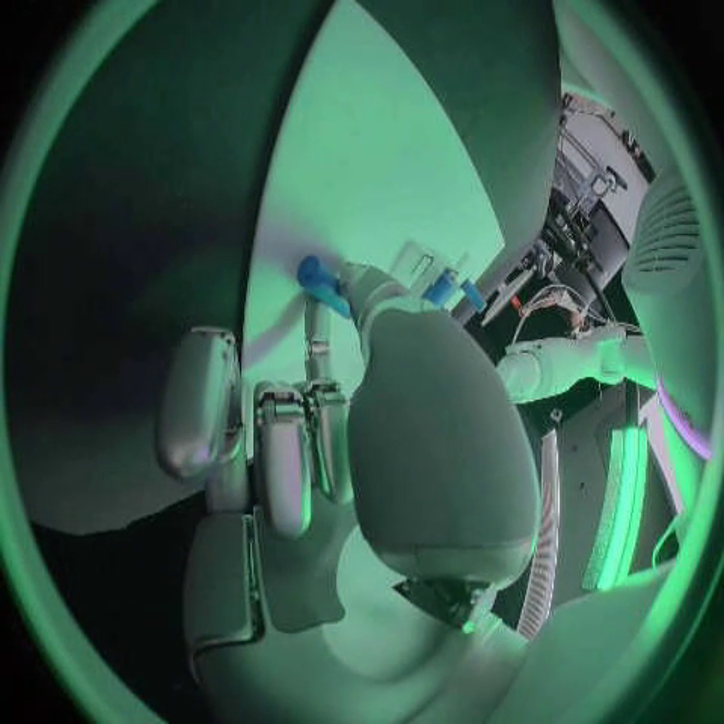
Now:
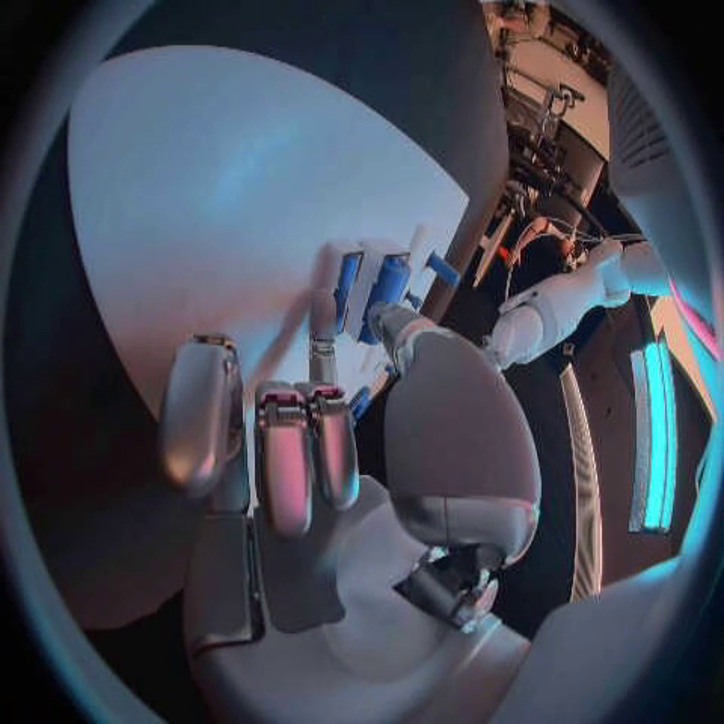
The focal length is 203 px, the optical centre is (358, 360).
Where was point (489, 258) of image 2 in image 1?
[502, 303]
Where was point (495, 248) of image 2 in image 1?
[510, 296]
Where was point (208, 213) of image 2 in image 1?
[368, 171]
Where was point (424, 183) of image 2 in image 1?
[481, 220]
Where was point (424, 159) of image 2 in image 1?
[487, 202]
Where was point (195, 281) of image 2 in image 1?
[336, 213]
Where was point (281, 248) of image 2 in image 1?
[390, 224]
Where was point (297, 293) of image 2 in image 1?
[383, 263]
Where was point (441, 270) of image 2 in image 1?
[472, 294]
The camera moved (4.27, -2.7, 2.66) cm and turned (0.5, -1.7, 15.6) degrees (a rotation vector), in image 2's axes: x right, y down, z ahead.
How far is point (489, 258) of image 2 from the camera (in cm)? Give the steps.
Match in image 1: (502, 303)
Lens distortion: too large to triangulate
Depth by eye ≈ 137.4 cm
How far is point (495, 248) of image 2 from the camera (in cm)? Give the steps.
Match in image 1: (510, 296)
Lens distortion: too large to triangulate
Depth by eye ≈ 130.0 cm
